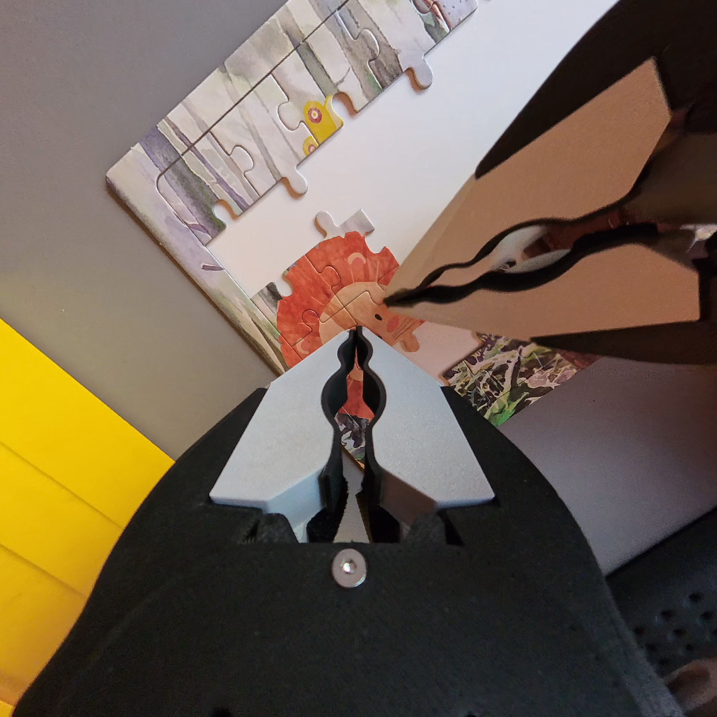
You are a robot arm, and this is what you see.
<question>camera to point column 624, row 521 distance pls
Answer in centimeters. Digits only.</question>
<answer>20.6</answer>
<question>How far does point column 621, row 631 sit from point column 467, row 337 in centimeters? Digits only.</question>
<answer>12.9</answer>
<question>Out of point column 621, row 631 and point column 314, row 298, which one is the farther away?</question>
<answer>point column 314, row 298</answer>
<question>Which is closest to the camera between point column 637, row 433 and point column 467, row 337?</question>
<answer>point column 467, row 337</answer>
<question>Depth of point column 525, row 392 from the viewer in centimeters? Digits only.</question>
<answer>17.3</answer>
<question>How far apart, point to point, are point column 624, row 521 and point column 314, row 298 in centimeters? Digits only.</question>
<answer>25.5</answer>
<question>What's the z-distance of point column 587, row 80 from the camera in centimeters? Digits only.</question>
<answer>7.0</answer>
